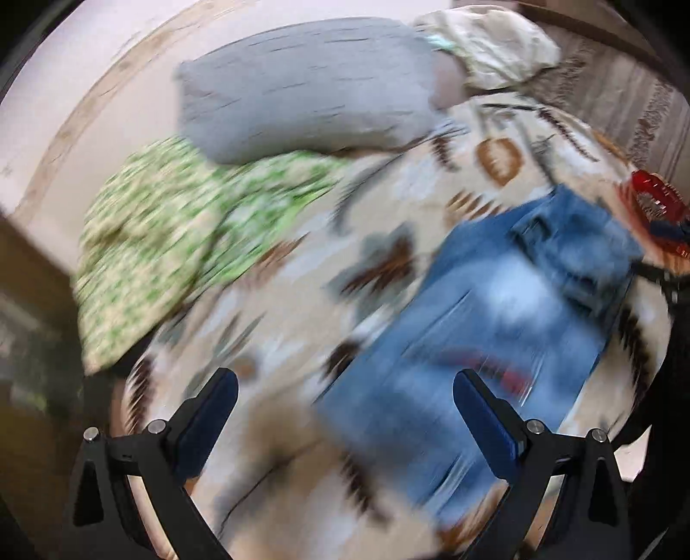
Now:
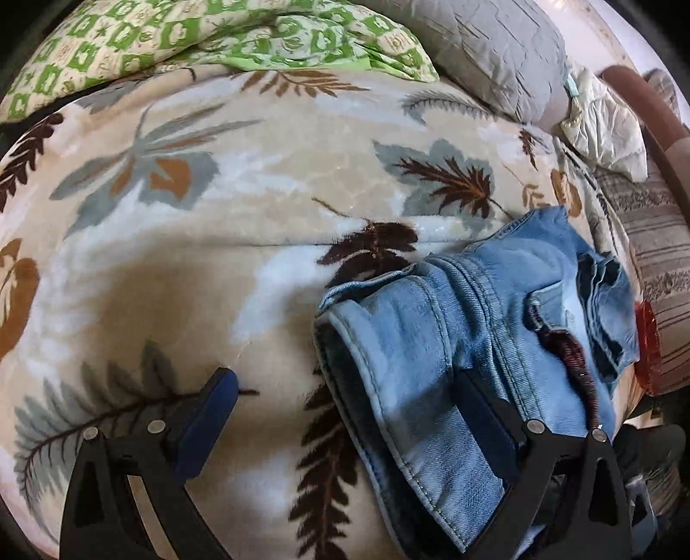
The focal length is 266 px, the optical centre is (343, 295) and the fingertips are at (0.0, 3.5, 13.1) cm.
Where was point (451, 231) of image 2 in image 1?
[381, 318]
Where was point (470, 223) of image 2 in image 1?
[393, 302]
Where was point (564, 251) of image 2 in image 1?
[475, 261]
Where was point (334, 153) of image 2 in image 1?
[307, 311]
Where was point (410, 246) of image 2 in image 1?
[359, 348]
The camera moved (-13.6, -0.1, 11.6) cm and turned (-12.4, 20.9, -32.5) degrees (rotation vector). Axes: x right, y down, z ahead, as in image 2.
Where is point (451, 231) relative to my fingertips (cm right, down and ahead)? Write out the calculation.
Match in image 1: (381, 318)
Lens distortion: small
With the camera's turn undone = (381, 318) rotated by (12.4, -20.9, 32.5) degrees = (285, 252)
Disparity in x = 285 − 451 = -166 px
Pixels from centre = 285 − 343 = -58 px
Depth = (focal length × move right − pixels from centre × move ahead) / disparity = (266 × (-13.6) − (-58) × 11.6) / (-166) = (-3617.6 − (-672.8)) / (-166) = -2944.8 / (-166) = 17.7 cm
Right of the camera ≈ 7.9 cm
Down from the camera ≈ -4.7 cm
From the fingertips = (right, down, depth) − fingertips = (7.9, -4.7, 17.7) − (0.0, 3.5, 13.1) = (7.9, -8.2, 4.6) cm
Between the fingers? no
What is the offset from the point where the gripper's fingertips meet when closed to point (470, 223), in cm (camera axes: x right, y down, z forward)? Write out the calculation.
Match in image 1: (393, 302)
Lens distortion: too large to triangulate
Depth ≈ 19.3 cm
Right of the camera ≈ 10.4 cm
Down from the camera ≈ -5.9 cm
From the fingertips = (right, down, depth) − fingertips = (10.4, -5.9, 19.3) − (0.0, 3.5, 13.1) = (10.4, -9.4, 6.2) cm
Between the fingers? no
